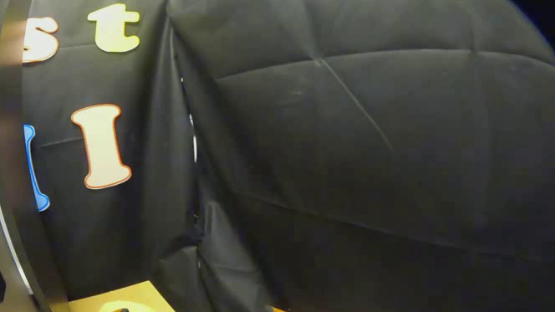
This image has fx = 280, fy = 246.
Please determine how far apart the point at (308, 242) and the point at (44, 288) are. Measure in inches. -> About 24in.
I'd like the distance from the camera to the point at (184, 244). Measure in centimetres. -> About 92cm.
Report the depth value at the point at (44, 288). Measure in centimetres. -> About 25cm.
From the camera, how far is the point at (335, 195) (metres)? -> About 0.57m.
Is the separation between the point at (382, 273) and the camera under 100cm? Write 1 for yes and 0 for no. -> 1
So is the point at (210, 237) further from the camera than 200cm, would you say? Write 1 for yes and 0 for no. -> 0
